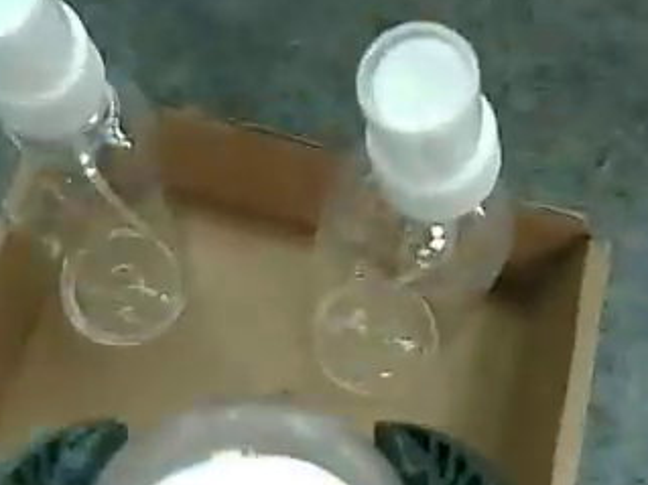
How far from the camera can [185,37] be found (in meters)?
0.308

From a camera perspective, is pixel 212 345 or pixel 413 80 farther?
pixel 212 345

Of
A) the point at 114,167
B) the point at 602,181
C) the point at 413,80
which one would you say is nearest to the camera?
the point at 413,80

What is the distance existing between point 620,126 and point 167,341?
162 mm

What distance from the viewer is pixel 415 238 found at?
17.7 cm

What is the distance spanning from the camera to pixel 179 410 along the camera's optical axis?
254 millimetres

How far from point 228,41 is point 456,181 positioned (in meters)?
0.172

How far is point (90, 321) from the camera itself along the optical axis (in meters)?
0.262

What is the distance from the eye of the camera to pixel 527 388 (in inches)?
9.98

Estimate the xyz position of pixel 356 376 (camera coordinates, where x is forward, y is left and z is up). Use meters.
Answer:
(0.262, -0.009, -0.038)

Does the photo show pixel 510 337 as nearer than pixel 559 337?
No

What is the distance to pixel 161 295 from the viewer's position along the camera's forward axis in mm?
267

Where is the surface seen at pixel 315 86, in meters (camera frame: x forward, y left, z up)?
(0.303, 0.003, 0.051)

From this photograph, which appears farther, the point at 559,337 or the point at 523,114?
the point at 523,114

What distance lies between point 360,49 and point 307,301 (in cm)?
9.3

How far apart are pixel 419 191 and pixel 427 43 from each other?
2.9 centimetres

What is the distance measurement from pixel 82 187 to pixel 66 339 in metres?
0.085

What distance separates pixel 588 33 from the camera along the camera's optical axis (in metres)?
0.319

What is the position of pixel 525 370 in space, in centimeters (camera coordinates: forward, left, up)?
(26.0, -5.7, -3.6)

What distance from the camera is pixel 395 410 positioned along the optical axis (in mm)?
259

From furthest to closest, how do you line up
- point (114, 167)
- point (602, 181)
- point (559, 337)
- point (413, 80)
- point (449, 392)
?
point (602, 181) → point (449, 392) → point (559, 337) → point (114, 167) → point (413, 80)

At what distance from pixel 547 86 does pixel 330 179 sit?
9.5cm

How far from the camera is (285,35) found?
311 mm
